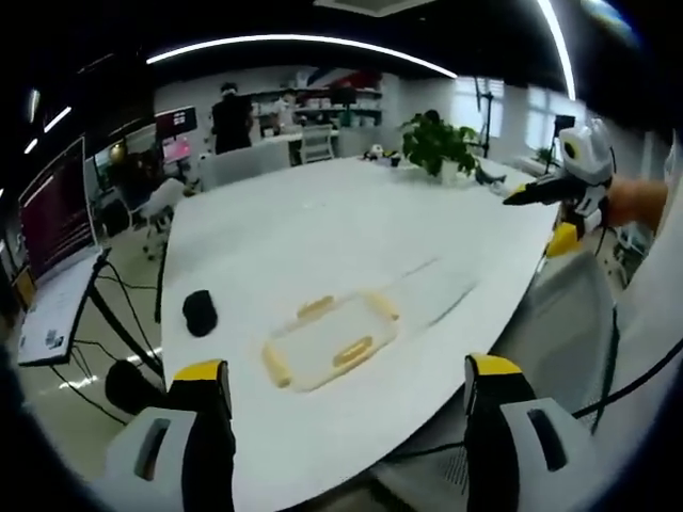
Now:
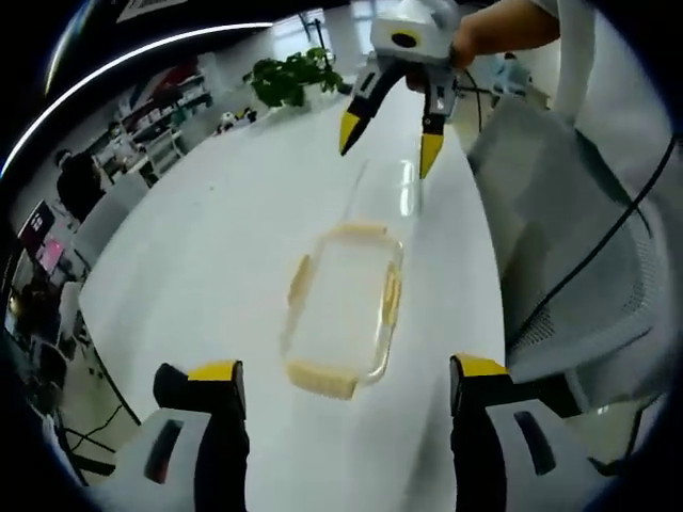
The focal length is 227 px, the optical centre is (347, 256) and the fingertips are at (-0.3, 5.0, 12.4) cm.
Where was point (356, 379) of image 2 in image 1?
[291, 380]
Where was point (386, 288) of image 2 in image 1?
[350, 348]
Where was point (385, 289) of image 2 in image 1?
[349, 348]
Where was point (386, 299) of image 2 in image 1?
[344, 354]
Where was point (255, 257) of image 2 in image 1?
[309, 274]
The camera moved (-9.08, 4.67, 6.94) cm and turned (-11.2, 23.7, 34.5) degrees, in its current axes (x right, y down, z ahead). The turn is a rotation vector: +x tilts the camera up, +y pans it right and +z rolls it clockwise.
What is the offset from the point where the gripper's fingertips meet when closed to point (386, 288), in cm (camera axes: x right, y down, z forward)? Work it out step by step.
Match in image 1: (350, 348)
Lens distortion: small
Corrected for the turn = (350, 348) rotated by (11.2, -23.7, -34.5) degrees = (299, 314)
Shift in x = 299 - 386 = -87 px
Pixels from centre = 299 - 347 = -48 px
Depth = (focal length · move right - pixels from centre · move ahead) / shift = (227 · (-9.08) - (-48) · 6.94) / (-87) = (-2061.16 - (-333.12)) / (-87) = -1728.04 / (-87) = 19.9 cm
Right of the camera = (x - centre x) · depth / focal length = (386 - 347) · 19.9 / 227 = 3.4 cm
Down from the camera = (y - centre y) · depth / focal length = (288 - 256) · 19.9 / 227 = 2.8 cm
From the fingertips = (right, down, depth) - fingertips = (3.4, 2.8, 19.9) - (-0.3, 5.0, 12.4) = (3.7, -2.2, 7.5) cm
Between the fingers? no
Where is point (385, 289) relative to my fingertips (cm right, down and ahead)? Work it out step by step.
Match in image 1: (349, 348)
Lens distortion: small
Corrected for the turn = (349, 348) rotated by (11.2, -23.7, -34.5) degrees = (298, 315)
Shift in x = 298 - 385 = -87 px
Pixels from centre = 298 - 347 = -49 px
Depth = (focal length · move right - pixels from centre · move ahead) / shift = (227 · (-9.08) - (-49) · 6.94) / (-87) = (-2061.16 - (-340.06)) / (-87) = -1721.1 / (-87) = 19.8 cm
Right of the camera = (x - centre x) · depth / focal length = (385 - 347) · 19.8 / 227 = 3.3 cm
Down from the camera = (y - centre y) · depth / focal length = (289 - 256) · 19.8 / 227 = 2.9 cm
From the fingertips = (right, down, depth) - fingertips = (3.3, 2.9, 19.8) - (-0.3, 5.0, 12.4) = (3.6, -2.1, 7.4) cm
Between the fingers? no
